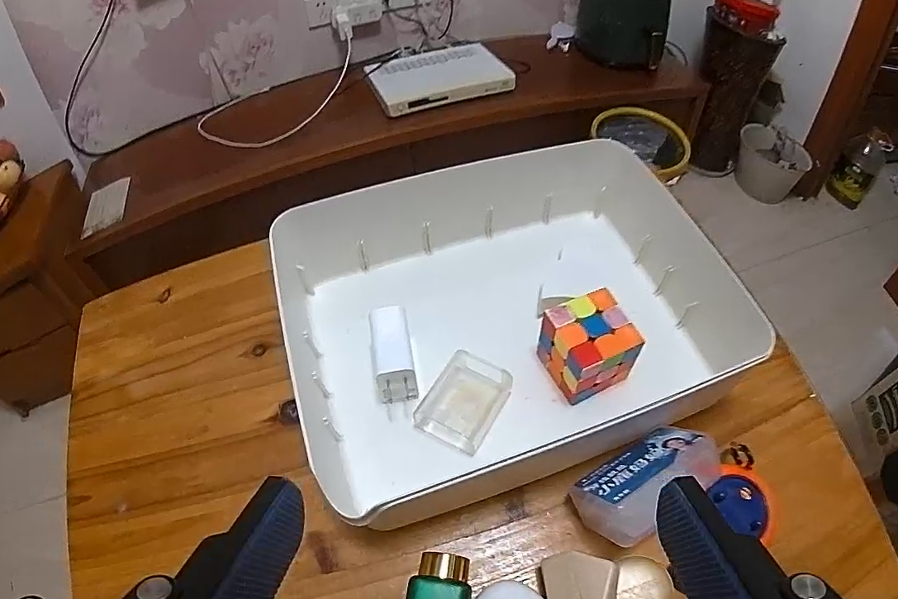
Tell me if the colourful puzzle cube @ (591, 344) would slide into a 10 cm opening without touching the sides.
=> Yes.
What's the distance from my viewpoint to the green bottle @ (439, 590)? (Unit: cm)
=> 26.9
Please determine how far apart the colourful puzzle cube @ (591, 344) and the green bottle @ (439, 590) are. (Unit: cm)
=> 18.6
